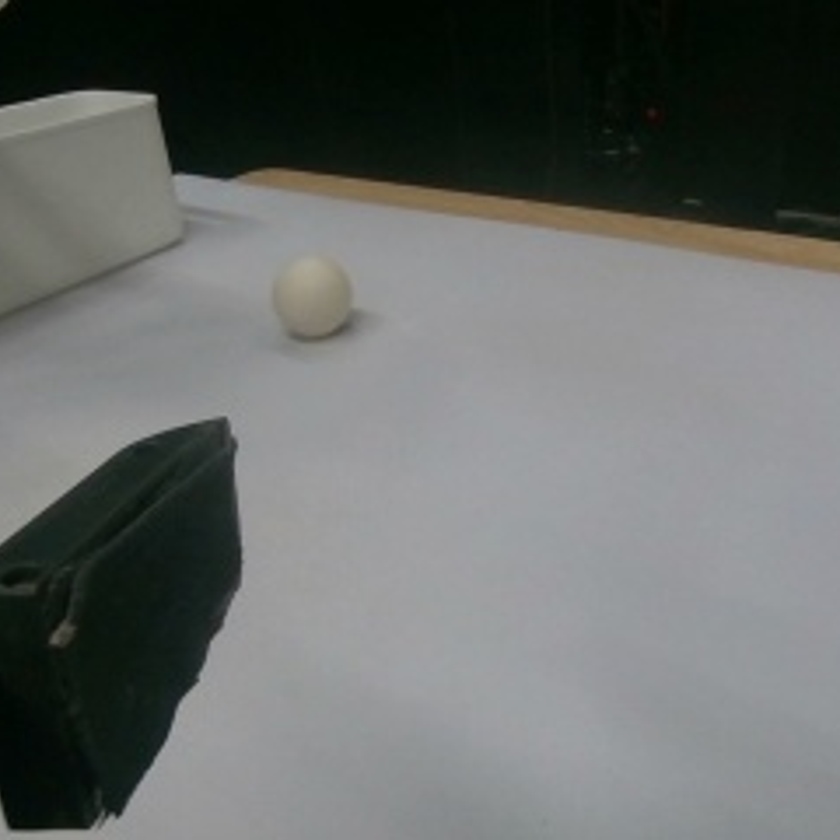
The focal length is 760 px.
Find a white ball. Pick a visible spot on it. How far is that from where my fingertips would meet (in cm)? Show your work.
Where the fingertips would meet: pixel (546, 462), depth ≈ 11.2 cm
White ball: pixel (309, 295), depth ≈ 37.0 cm
Ahead = object depth - fingertip depth = 37.0 - 11.2 = 25.8 cm
Right of the fingertips ≈ -9.4 cm
Down from the fingertips ≈ -6.6 cm
Total distance = √(ahead² + right² + down²) = √(25.8² + (-9.4)² + (-6.6)²) = 28.2 cm
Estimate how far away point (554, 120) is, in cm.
162.7
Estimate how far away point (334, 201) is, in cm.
57.9
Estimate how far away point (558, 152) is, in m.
1.677
